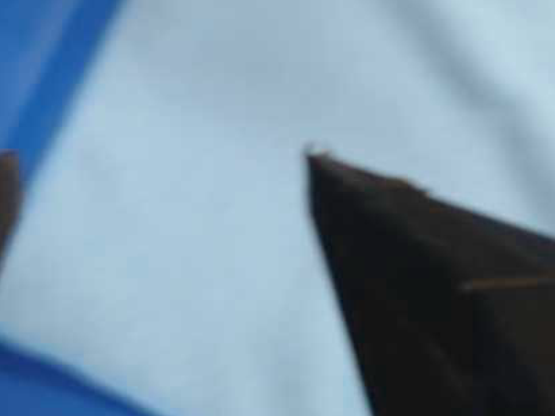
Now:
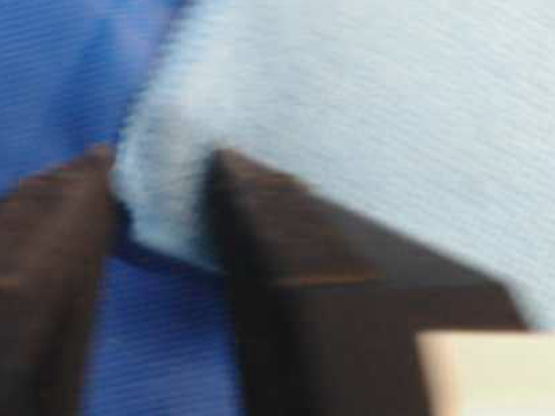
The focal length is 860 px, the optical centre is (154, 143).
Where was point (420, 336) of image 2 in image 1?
moved
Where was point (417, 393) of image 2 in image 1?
on the gripper
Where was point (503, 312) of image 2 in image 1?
on the gripper
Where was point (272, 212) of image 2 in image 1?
on the gripper
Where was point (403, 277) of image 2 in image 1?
on the gripper
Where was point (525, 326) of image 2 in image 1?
on the gripper
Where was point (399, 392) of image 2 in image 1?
on the gripper
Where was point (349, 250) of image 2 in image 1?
on the gripper
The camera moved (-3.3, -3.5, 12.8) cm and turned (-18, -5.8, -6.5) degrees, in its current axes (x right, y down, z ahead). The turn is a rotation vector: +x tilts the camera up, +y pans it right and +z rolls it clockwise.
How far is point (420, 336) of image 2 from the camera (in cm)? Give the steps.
Match in image 1: it moved, so can't triangulate
Depth by eye ≈ 8.8 cm
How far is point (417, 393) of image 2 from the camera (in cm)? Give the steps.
Match in image 1: it moves with the camera, so can't triangulate
Depth by eye ≈ 8.8 cm
